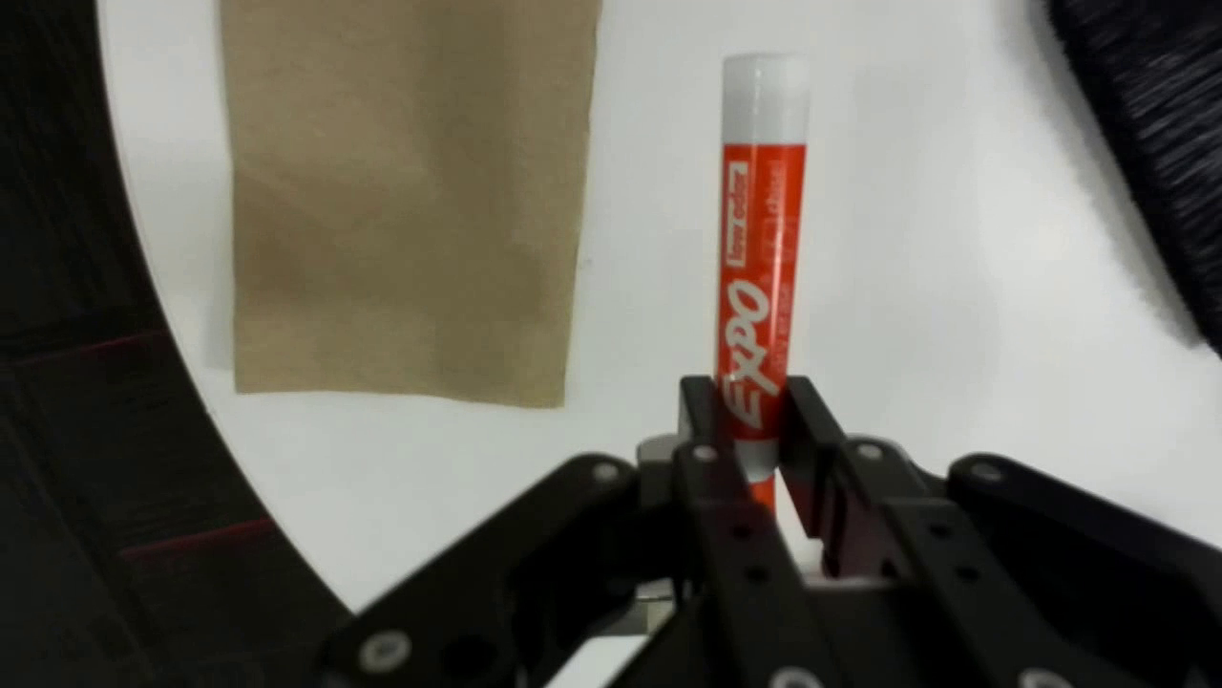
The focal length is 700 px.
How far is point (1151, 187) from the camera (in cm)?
21.3
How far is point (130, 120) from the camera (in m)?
0.210
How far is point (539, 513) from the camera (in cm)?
10.8
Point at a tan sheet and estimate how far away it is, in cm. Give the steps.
Pixel: (410, 210)
Endpoints: (232, 204), (582, 204)
Size in the image = 582 − 232 = 350 px
True size ≈ 10.8 cm
Depth = focal length × true size / size in the image = 700 × 10.8 / 350 = 21.6 cm
